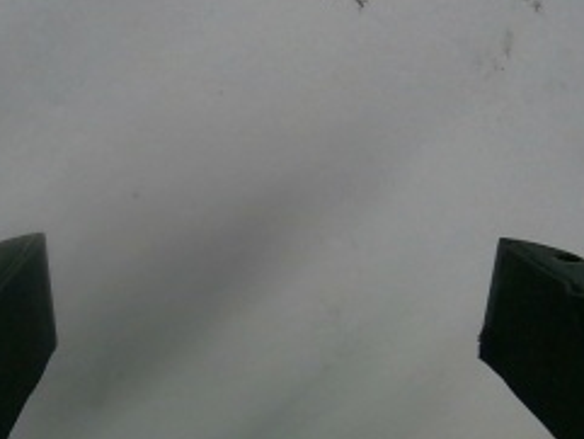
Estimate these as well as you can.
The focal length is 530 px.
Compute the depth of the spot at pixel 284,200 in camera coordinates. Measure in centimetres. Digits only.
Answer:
14.5
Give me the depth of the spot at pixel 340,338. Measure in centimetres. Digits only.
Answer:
15.7
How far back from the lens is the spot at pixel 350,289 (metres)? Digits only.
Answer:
0.155
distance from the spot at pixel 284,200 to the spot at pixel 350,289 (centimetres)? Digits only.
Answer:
3.3
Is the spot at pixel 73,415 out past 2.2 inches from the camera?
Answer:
Yes
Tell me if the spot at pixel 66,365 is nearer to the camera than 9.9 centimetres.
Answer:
No
